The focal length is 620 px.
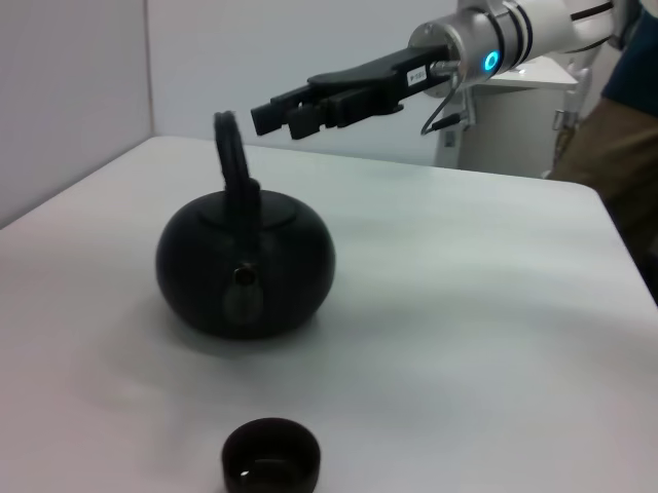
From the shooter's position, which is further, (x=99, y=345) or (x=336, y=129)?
(x=336, y=129)

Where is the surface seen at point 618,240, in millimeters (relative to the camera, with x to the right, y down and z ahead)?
(297, -8, 635)

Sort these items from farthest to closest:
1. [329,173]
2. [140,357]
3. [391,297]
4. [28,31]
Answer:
[329,173]
[28,31]
[391,297]
[140,357]

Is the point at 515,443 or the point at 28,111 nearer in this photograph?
the point at 515,443

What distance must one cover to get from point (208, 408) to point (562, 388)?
0.765ft

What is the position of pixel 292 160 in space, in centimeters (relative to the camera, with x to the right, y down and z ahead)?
(-3.8, -11.4, 80.8)

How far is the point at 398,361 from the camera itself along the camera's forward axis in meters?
0.44

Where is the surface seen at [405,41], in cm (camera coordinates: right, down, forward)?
(10.1, -25.2, 76.2)

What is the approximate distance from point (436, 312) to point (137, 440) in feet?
0.81

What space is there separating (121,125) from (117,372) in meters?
0.46

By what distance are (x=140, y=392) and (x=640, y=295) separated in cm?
41.5

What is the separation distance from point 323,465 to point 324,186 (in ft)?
1.42

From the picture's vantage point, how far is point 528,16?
0.43 metres

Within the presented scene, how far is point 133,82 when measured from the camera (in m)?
0.80

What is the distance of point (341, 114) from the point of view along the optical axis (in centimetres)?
40.8

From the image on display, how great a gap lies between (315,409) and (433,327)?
5.19 inches

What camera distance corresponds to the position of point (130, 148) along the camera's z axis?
0.81 m

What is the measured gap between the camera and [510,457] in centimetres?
36.4

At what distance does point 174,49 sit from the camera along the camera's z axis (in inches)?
32.18

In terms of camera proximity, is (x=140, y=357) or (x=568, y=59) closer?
(x=140, y=357)

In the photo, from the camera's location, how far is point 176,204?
2.174 ft

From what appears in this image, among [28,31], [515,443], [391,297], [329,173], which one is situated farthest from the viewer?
[329,173]

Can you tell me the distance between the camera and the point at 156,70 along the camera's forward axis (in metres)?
0.83
